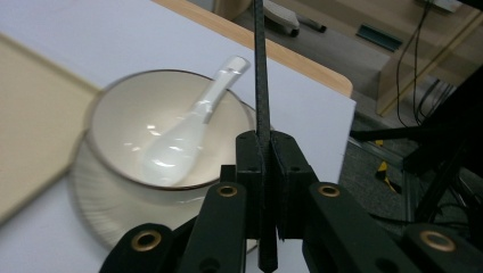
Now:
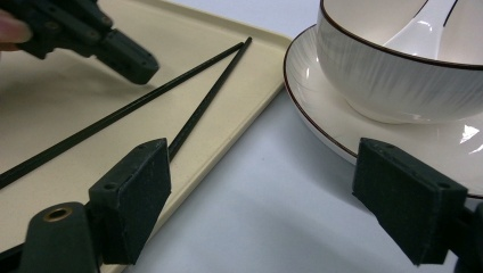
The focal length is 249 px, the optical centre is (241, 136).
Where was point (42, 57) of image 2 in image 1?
out of view
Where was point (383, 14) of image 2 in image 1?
[172, 102]
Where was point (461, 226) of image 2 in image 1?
on the gripper
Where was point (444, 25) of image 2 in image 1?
[206, 122]
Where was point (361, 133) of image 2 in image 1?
[139, 202]
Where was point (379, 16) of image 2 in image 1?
[169, 103]
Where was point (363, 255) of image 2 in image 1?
out of view
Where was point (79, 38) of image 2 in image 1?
out of view
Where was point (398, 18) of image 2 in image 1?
[183, 107]
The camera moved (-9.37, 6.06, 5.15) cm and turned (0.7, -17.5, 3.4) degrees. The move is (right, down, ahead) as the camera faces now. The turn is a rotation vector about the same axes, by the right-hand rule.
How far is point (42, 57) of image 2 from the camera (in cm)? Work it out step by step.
Match in image 1: out of view, so can't triangulate
Depth ≈ 17.0 cm
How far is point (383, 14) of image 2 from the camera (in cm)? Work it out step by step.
Match in image 1: (172, 102)
Lens distortion: small
Corrected for the turn = (172, 102) rotated by (-0.7, 17.5, -3.4) degrees = (248, 108)
Shift in x = 248 − 383 = -135 px
Pixels from centre = 248 − 241 = 7 px
Depth = (focal length × move right − pixels from centre × move ahead) / shift = (249 × (-9.37) − 7 × 5.15) / (-135) = (-2333.13 − 36.05) / (-135) = -2369.18 / (-135) = 17.5 cm
